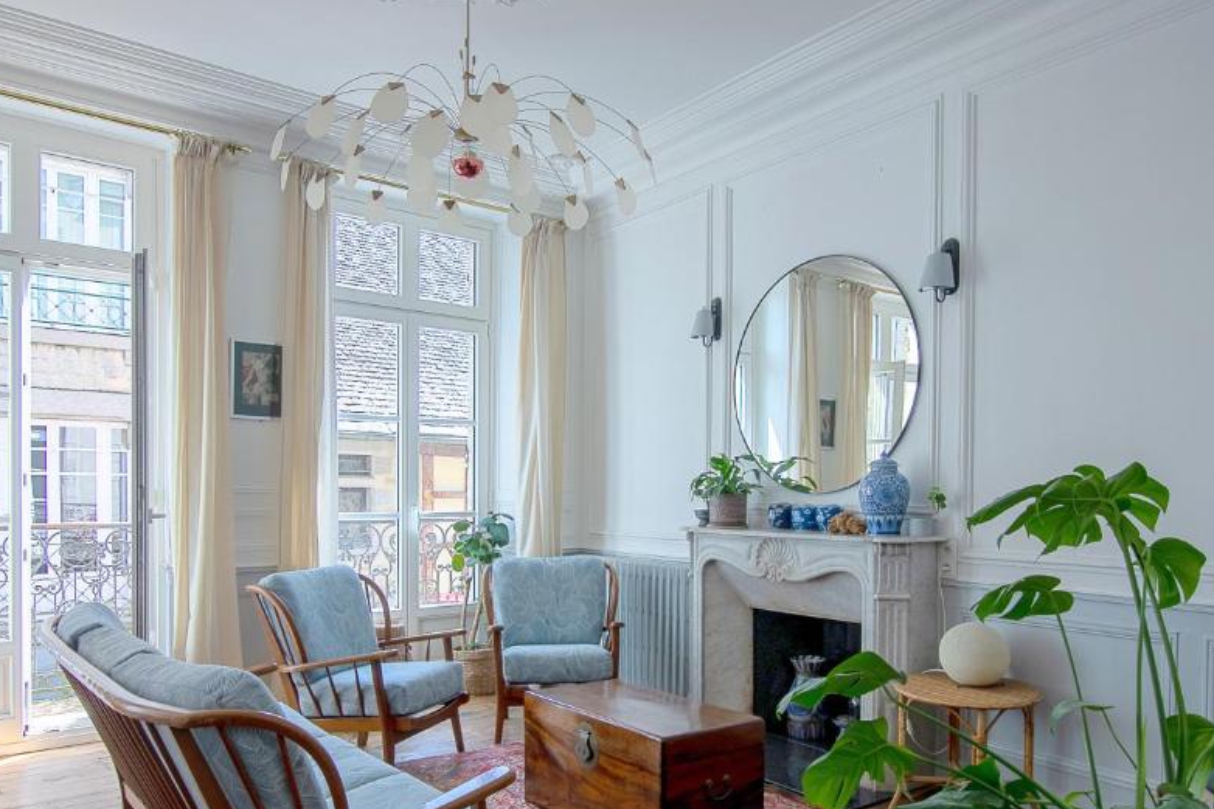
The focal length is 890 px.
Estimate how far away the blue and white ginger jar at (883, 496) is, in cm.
382.6
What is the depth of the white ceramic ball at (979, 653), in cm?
331.2
